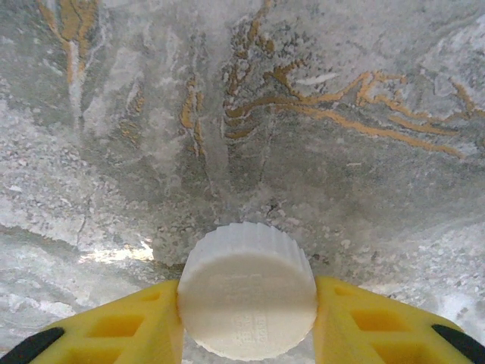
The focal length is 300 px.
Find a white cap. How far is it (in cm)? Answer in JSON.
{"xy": [248, 299], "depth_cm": 8.2}
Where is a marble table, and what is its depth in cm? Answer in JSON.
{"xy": [114, 255], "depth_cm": 9.7}
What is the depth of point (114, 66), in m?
0.077
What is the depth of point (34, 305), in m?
0.106
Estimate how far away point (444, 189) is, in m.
0.086
